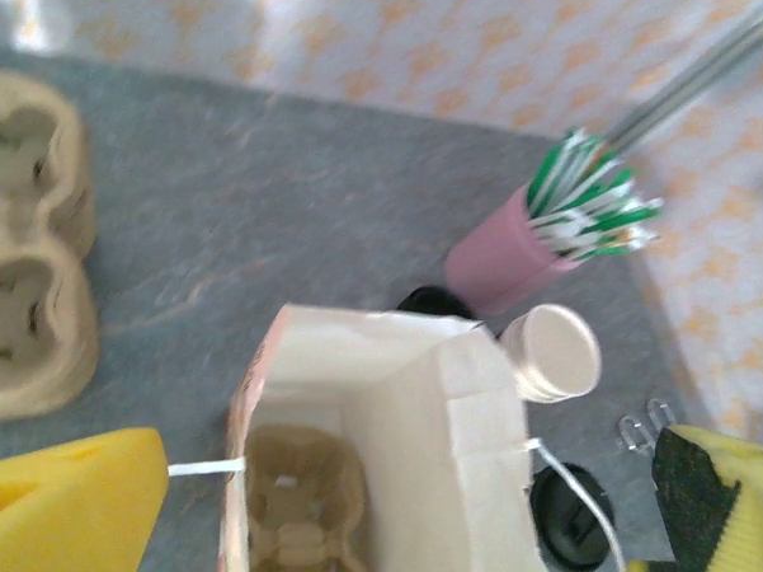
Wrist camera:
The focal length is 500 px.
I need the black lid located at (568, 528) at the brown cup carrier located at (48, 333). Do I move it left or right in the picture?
left
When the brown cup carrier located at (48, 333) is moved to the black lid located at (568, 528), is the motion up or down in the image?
down
